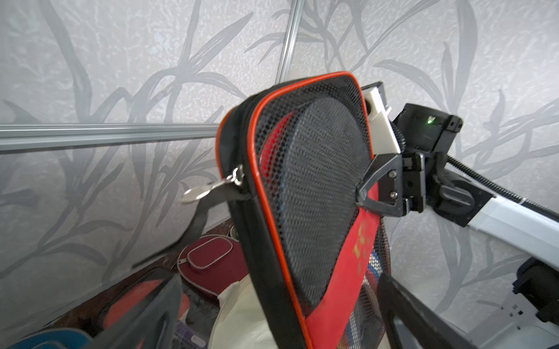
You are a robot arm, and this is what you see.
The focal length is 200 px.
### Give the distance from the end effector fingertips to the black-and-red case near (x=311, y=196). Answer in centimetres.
5.3 centimetres

